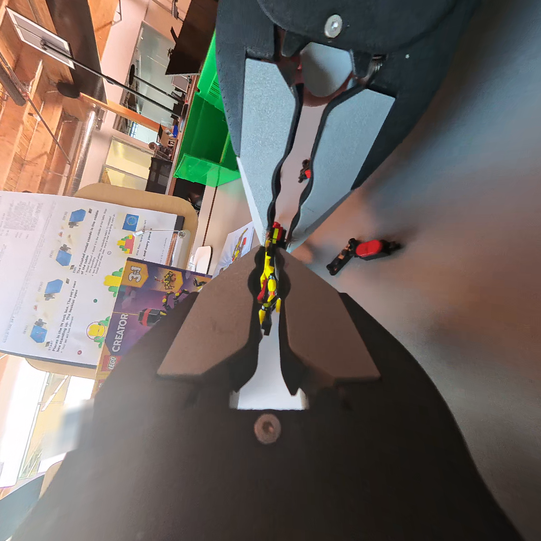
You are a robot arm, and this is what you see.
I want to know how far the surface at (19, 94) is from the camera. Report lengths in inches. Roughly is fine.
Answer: About 141 inches.
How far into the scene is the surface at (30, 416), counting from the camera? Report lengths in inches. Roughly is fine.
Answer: About 178 inches.
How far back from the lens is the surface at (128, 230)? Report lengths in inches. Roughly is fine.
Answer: About 17 inches.
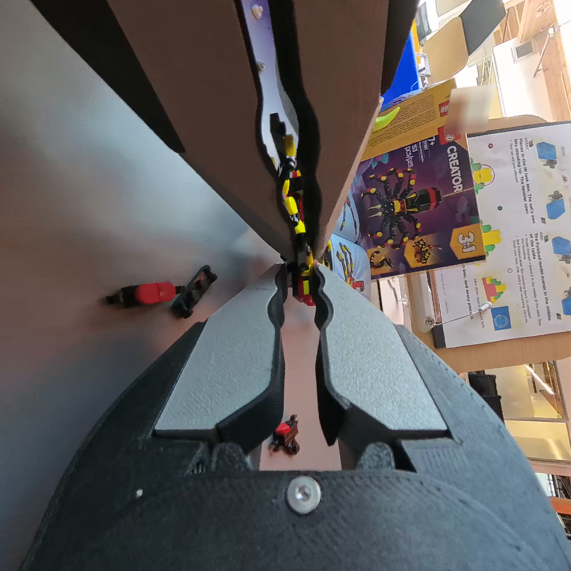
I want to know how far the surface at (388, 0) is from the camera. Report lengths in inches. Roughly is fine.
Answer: About 3 inches.
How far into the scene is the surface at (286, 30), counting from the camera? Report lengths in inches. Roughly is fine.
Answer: About 3 inches.
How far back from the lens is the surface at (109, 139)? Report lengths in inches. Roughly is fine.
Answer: About 5 inches.
